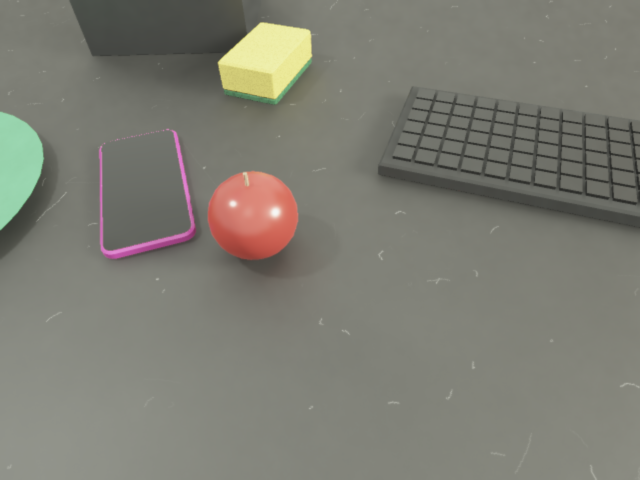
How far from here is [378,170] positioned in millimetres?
403

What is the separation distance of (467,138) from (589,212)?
11.6cm

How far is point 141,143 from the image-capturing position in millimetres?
437

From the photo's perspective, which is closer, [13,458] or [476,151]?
[13,458]

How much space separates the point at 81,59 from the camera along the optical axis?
56.7 cm

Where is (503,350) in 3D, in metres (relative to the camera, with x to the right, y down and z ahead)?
(0.115, 0.069, 0.294)

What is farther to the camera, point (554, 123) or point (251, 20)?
point (251, 20)

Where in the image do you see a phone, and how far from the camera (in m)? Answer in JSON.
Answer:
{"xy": [143, 194], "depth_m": 0.390}

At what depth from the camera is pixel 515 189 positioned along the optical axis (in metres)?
0.371

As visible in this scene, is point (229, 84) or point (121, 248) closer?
point (121, 248)

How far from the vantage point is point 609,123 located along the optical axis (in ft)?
1.372

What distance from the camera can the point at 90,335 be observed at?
0.312m

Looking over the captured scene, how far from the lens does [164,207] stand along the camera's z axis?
379 mm

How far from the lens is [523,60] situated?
53.0cm

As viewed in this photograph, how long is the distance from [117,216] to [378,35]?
390mm

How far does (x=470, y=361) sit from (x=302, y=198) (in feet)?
0.604

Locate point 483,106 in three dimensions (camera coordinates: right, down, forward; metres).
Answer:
(0.153, -0.125, 0.442)

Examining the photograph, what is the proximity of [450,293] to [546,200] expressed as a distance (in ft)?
0.387
